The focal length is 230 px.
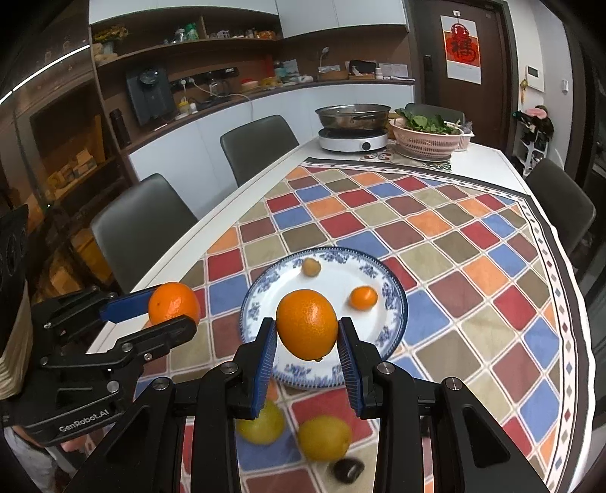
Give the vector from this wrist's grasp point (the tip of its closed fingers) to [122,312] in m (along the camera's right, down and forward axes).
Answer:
(-0.136, 0.001, 0.001)

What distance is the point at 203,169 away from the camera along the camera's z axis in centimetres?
101.5

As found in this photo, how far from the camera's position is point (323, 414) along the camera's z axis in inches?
8.10

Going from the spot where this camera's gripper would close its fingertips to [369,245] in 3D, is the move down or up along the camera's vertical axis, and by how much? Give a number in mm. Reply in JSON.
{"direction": "up", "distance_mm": 63}

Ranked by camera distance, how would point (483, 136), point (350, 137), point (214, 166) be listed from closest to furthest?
point (350, 137), point (214, 166), point (483, 136)

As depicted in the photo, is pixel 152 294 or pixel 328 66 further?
pixel 328 66

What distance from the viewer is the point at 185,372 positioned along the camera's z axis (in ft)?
0.847

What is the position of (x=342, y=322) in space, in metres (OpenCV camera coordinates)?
(0.017, 0.030, 0.110)

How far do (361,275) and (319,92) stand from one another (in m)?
1.867

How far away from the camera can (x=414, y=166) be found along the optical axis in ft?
1.923

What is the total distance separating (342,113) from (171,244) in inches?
29.25

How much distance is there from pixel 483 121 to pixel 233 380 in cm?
248.2

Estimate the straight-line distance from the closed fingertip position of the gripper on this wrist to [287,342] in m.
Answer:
0.022

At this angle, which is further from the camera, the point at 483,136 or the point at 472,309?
the point at 483,136

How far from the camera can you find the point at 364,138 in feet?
2.088

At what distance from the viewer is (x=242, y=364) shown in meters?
0.079

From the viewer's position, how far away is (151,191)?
0.705 m

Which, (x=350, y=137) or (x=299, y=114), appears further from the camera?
(x=299, y=114)

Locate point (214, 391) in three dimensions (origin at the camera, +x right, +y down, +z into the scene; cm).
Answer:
(-2.9, 4.1, 6.2)

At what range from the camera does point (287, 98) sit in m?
1.402

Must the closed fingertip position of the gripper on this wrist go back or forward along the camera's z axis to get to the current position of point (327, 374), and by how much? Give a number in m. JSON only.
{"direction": "forward", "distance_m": 0.099}

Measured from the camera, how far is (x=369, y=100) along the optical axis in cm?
145.8

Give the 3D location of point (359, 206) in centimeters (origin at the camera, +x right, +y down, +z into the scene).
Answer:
(10.9, -11.5, 46.8)

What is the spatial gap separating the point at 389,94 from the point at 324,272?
1.741 meters

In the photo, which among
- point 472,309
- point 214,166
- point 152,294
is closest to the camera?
point 152,294

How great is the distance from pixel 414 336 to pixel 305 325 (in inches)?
7.99

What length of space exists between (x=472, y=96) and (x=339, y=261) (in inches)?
88.51
